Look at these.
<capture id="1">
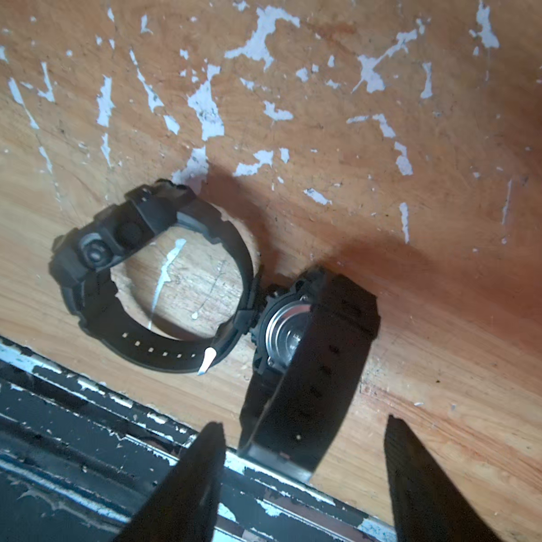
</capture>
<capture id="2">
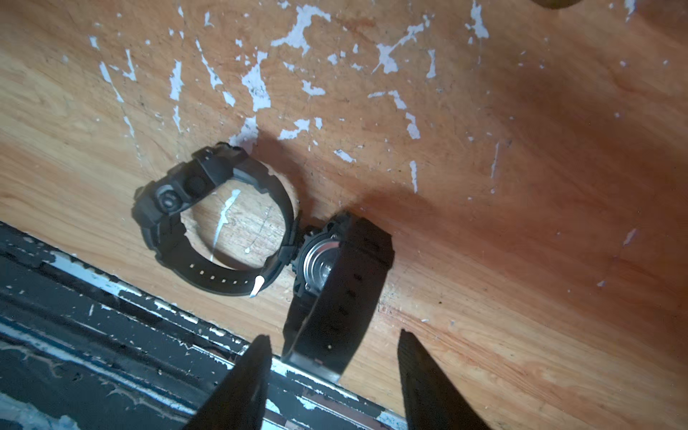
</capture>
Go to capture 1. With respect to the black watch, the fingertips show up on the right side of the frame.
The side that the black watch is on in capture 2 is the left.
